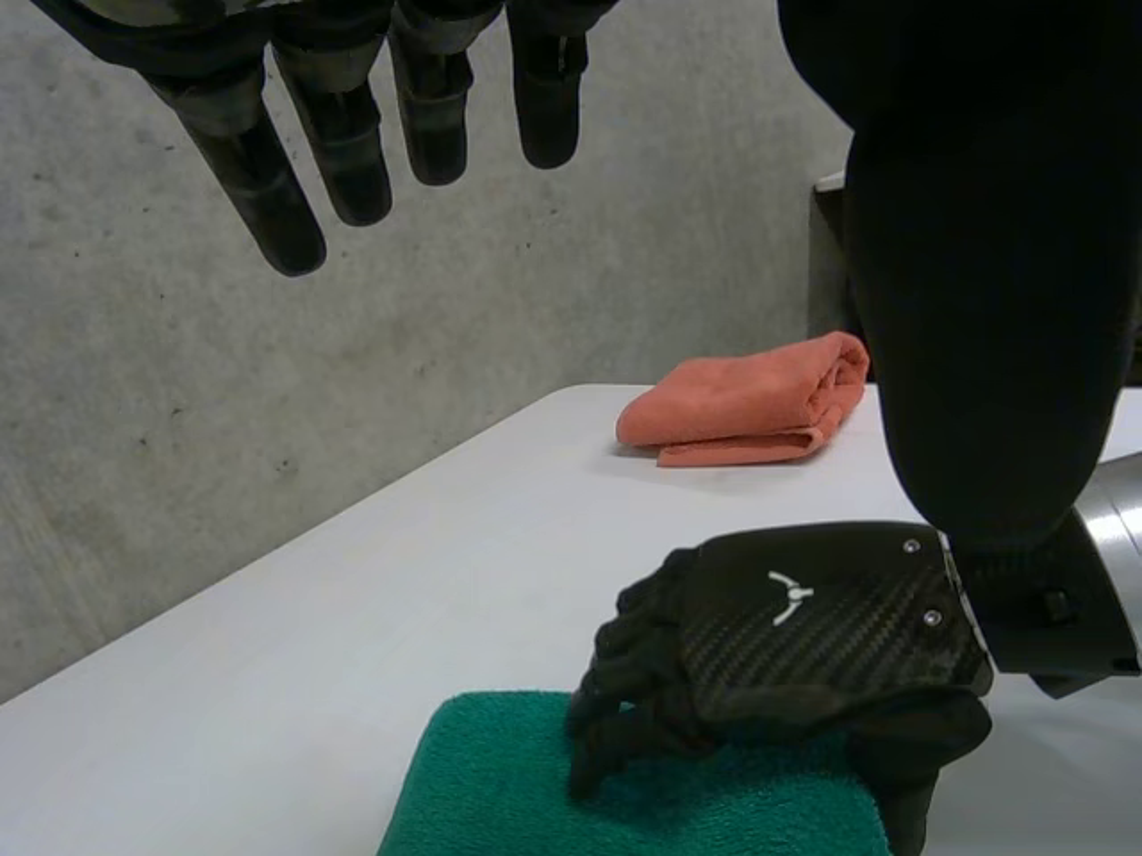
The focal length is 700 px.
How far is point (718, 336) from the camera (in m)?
1.38
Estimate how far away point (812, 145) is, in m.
1.66
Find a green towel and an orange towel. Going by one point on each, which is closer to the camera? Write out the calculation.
Green towel: at (486, 785), depth ≈ 28.4 cm
Orange towel: at (762, 409), depth ≈ 60.7 cm
Depths: 28.4 < 60.7
Answer: green towel
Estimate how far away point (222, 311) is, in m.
0.67
